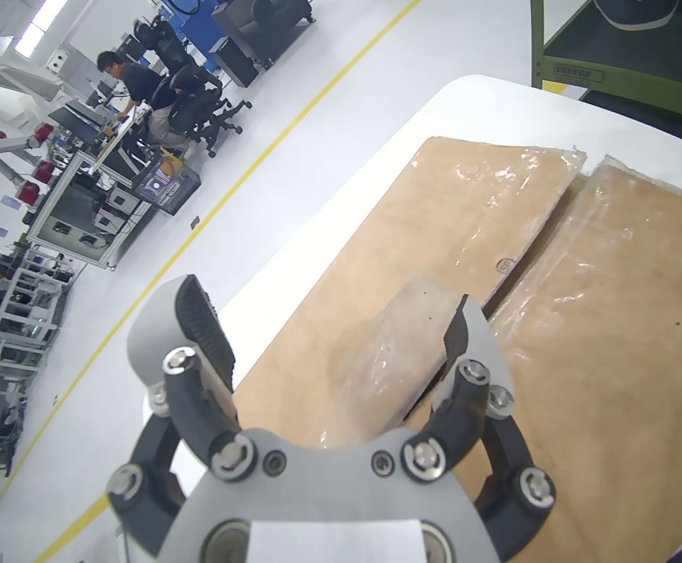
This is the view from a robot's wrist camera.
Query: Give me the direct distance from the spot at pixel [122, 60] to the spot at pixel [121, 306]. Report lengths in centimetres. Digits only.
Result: 232.1
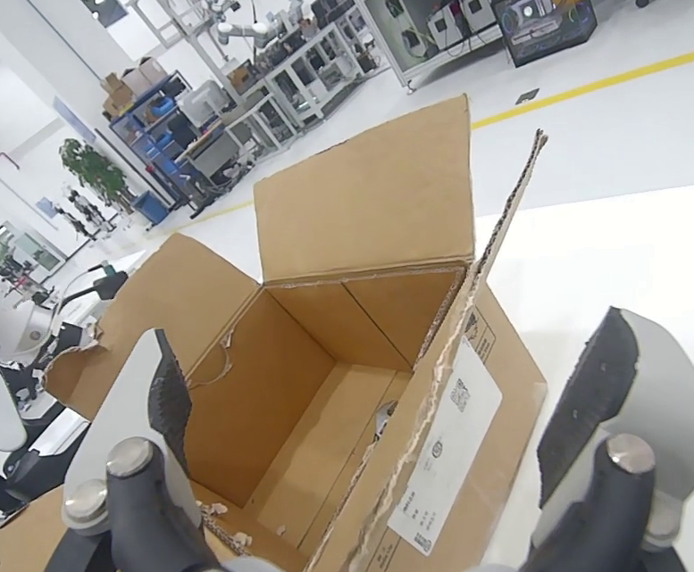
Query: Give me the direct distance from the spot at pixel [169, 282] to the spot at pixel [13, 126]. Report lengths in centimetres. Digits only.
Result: 738.1
